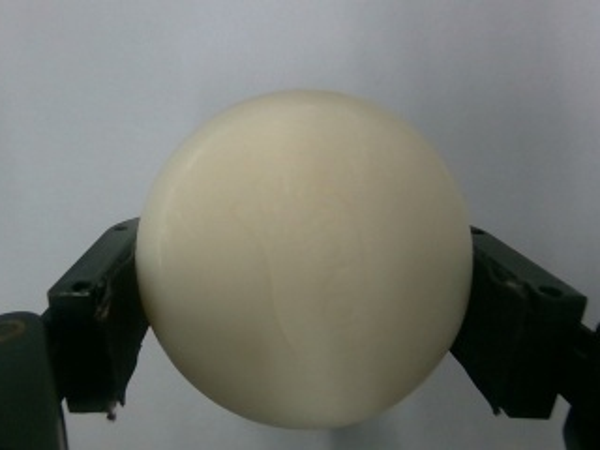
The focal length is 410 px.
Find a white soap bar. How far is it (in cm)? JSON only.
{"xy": [304, 257], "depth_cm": 6.0}
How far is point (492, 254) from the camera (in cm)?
7.5
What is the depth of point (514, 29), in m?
0.127
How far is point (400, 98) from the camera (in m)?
0.131
